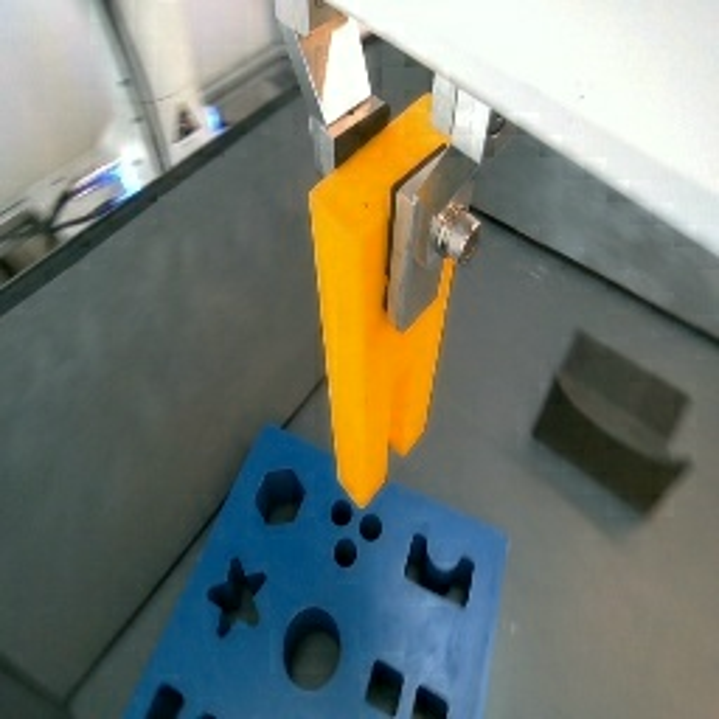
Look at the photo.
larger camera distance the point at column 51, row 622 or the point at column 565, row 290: the point at column 565, row 290
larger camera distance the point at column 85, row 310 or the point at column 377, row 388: the point at column 85, row 310
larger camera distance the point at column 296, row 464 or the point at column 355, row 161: the point at column 296, row 464
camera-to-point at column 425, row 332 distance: 18 centimetres
